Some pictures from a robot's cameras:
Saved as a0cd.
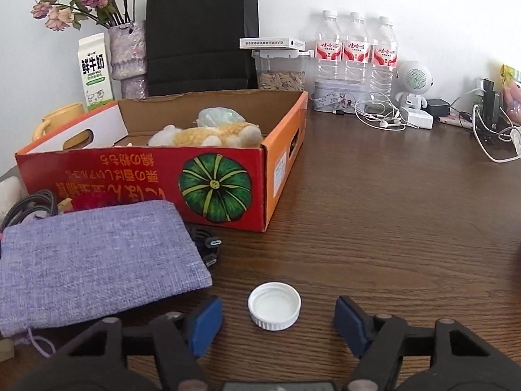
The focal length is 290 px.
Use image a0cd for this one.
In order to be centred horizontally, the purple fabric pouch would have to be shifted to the right.
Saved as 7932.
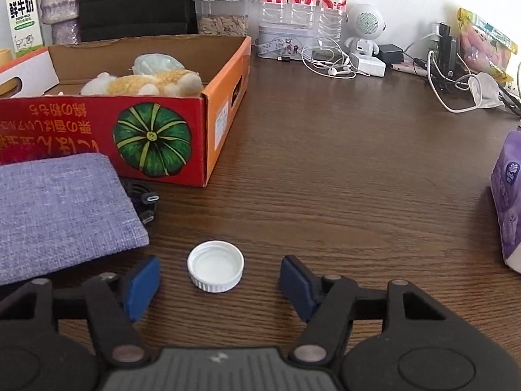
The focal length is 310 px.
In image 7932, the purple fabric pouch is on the left.
